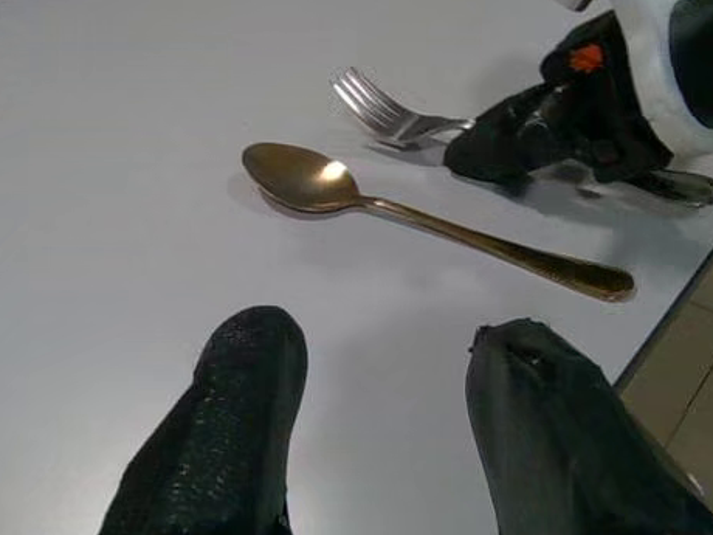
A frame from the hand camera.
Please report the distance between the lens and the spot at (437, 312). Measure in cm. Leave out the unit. 25.3
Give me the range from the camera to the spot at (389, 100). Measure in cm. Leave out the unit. 35.8
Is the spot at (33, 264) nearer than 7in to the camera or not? No
